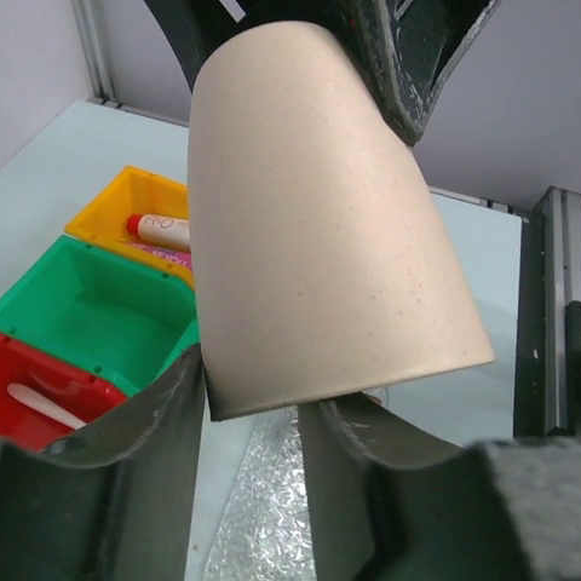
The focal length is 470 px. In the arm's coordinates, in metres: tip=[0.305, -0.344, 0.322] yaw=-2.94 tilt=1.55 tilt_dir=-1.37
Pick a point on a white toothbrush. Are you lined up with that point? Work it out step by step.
White toothbrush: pixel (19, 392)
Where the gripper would land if lowered straight down: (247, 350)
Offset right in the image ≈ -0.213 m
Offset up in the image ≈ 0.123 m (as if seen from straight overhead; perspective puts the point's pixel below the landing spot)
Image right, in the arm's axes = (cos(yaw), sin(yaw)) = (cos(-2.94), sin(-2.94)) = (-0.980, -0.200)
Image up, in the arm's axes = (-sin(yaw), cos(yaw)) = (0.200, -0.980)
Move = offset right * image right + offset up * image up = -0.213 * (-0.980, -0.200) + 0.123 * (0.200, -0.980) = (0.233, -0.078) m
New position = tip + move = (0.305, -0.344) + (0.233, -0.078) = (0.538, -0.422) m
Distance to move = sqrt(0.233^2 + (-0.078)^2) = 0.246 m
Lined up (within 0.02 m)? 0.246 >= 0.02, so no
